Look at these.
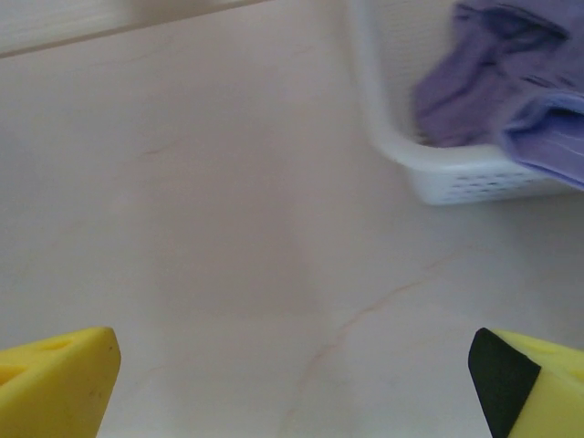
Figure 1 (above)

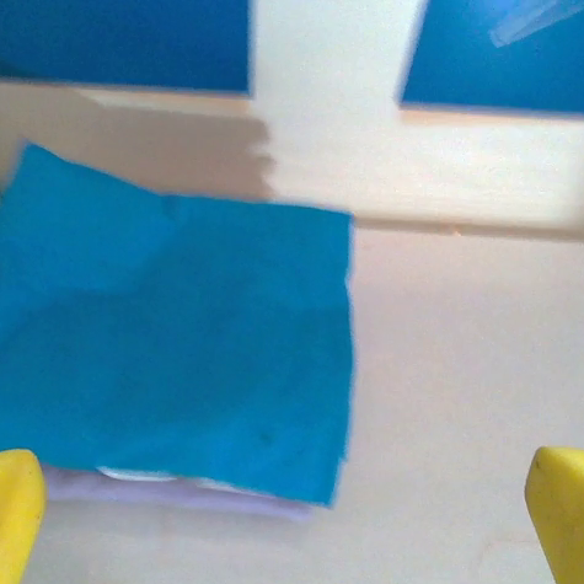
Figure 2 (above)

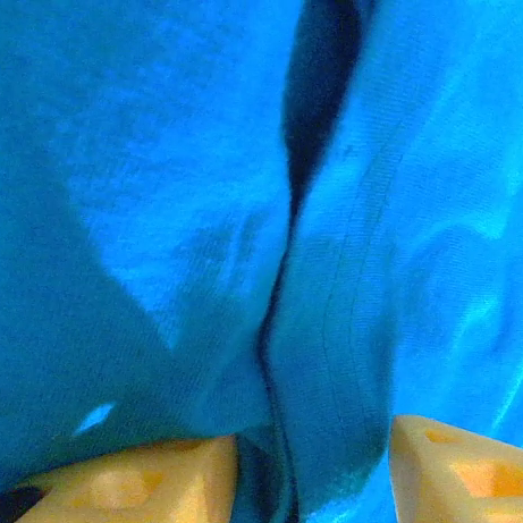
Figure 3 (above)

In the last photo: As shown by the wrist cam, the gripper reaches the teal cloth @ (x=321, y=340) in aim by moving up.
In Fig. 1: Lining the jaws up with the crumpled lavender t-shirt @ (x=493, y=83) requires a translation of 0.154 m to the right and 0.043 m up.
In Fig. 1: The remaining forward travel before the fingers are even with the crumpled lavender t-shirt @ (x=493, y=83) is 0.227 m.
